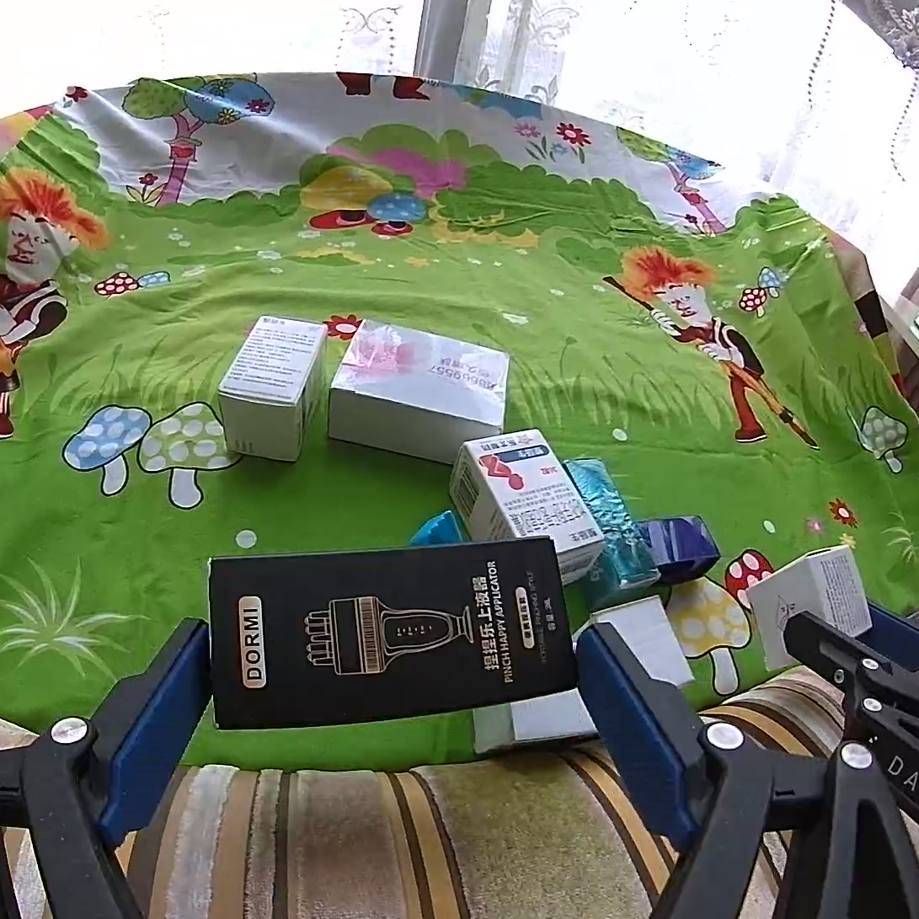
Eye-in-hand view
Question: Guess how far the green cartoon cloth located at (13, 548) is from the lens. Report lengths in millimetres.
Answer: That's 198 millimeters.

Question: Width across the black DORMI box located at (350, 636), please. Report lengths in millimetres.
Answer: 36 millimeters or so.

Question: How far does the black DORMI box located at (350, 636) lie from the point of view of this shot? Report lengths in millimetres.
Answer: About 105 millimeters.

